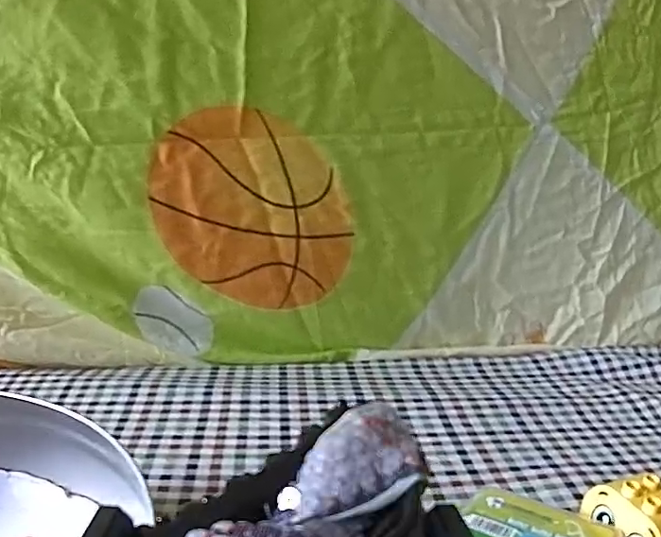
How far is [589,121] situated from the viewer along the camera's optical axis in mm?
466

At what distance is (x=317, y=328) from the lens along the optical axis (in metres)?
0.476

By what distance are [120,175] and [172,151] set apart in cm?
4.2

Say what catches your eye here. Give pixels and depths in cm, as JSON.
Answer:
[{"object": "round metal tin", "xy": [94, 453], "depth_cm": 23.0}, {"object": "basketball-print sheet", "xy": [246, 53], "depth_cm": 39.9}, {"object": "yellow face brick", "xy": [647, 530], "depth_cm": 21.4}]

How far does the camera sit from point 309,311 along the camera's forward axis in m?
0.468

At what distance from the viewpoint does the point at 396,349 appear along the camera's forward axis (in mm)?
497

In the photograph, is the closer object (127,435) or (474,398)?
(127,435)

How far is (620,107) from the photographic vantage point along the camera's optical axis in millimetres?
468

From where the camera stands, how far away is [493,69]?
1.445ft

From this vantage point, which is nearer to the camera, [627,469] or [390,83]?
[627,469]

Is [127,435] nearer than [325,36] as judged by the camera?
Yes

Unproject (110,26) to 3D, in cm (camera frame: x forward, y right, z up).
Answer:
(37.2, -15.2, 18.1)

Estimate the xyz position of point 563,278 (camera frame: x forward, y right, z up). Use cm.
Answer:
(50.1, 21.3, -0.3)

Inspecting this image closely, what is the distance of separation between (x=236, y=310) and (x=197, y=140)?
140 mm

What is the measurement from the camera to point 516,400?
0.420m

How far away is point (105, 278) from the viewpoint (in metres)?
0.431

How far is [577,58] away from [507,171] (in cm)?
12.7

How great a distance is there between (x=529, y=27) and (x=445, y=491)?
0.370 m
